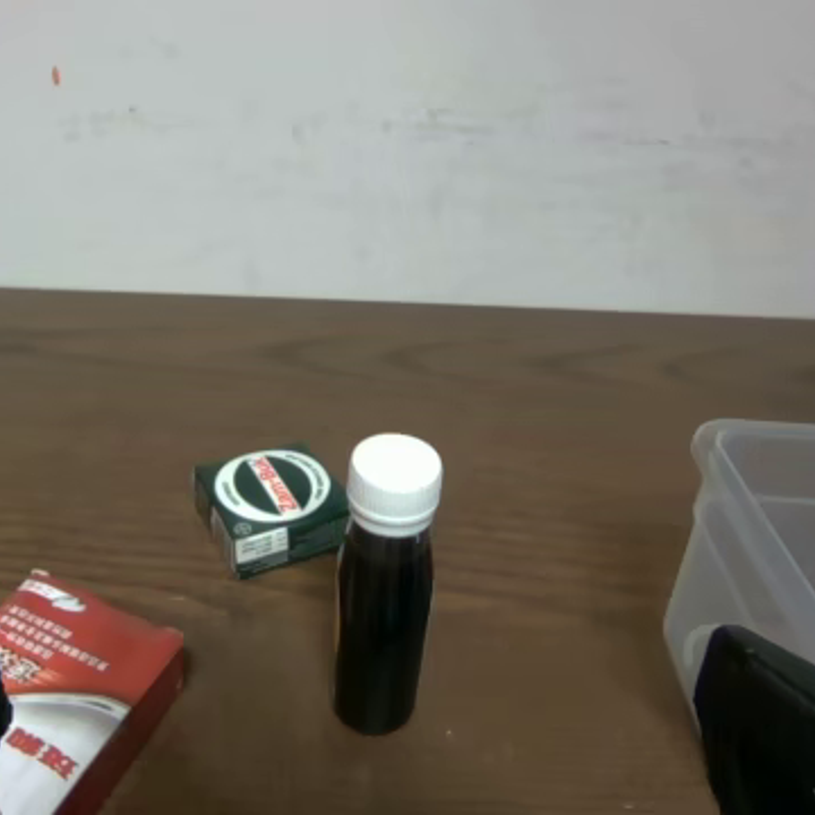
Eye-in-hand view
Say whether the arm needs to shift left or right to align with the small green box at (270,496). left
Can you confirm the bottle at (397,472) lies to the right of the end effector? yes
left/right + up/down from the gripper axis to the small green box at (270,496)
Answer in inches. left 1.2 inches, down 4.7 inches
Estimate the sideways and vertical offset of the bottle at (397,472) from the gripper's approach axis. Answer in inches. right 0.8 inches, down 1.8 inches
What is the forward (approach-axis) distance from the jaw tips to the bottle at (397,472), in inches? 5.0 inches
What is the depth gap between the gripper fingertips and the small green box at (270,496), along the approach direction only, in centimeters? 22.6 centimeters
